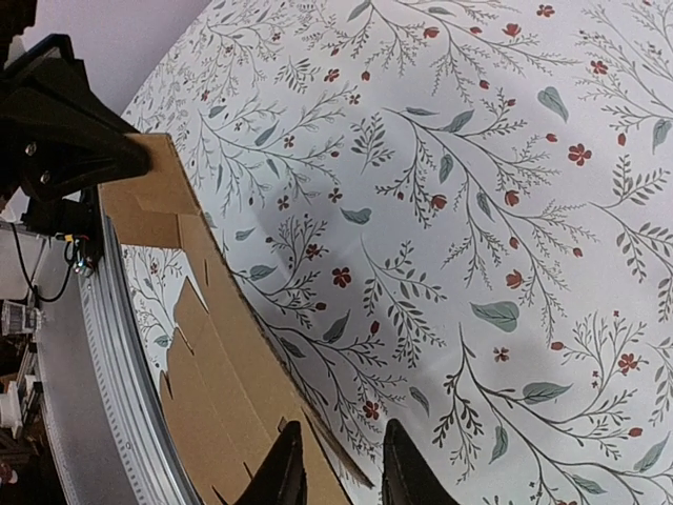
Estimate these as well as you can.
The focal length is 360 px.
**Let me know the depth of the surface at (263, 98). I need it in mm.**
368mm.

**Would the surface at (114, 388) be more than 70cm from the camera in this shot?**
No.

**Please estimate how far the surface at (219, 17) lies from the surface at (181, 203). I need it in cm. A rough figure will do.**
48cm.

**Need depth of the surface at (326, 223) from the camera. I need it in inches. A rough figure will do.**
12in.

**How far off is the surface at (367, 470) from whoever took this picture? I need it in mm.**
238mm.

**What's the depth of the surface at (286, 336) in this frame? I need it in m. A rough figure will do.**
0.30m.

